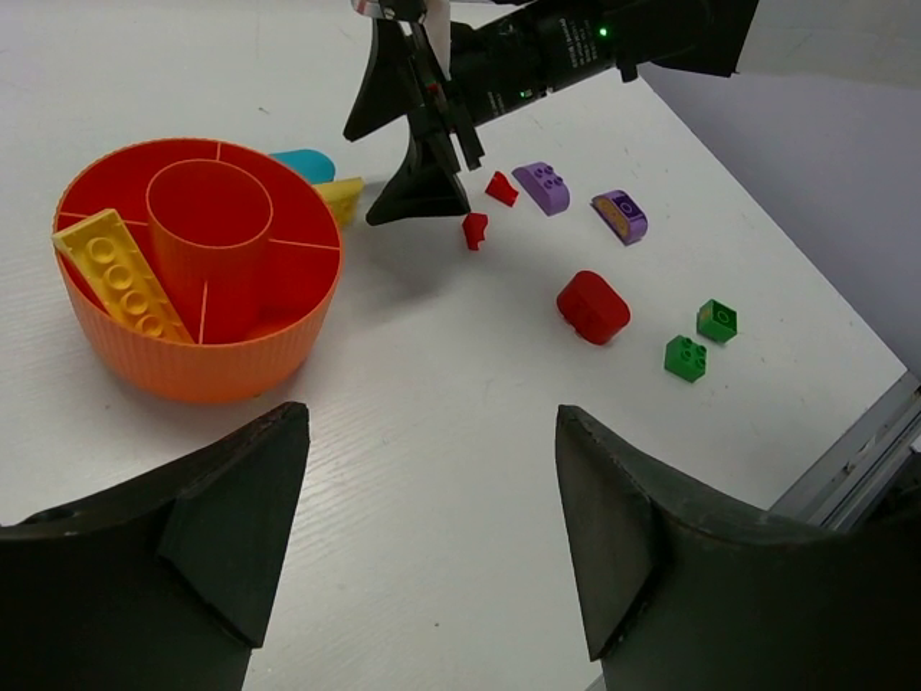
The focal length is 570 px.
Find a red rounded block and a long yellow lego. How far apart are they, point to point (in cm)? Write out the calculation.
Red rounded block: at (590, 303), depth ≈ 49.2 cm
Long yellow lego: at (101, 248), depth ≈ 28.8 cm
Difference in the image plane ≈ 30.2 cm
Depth difference = 49.2 − 28.8 = 20.4 cm
Distance = √(difference in the image plane² + depth difference²) = √(30.2² + 20.4²) = 36.4 cm
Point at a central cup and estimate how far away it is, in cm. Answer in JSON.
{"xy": [209, 209], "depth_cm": 32.2}
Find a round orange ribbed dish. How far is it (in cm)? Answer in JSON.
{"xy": [292, 277], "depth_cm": 34.9}
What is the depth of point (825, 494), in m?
0.526
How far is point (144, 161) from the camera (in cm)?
33.5
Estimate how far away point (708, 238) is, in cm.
67.3
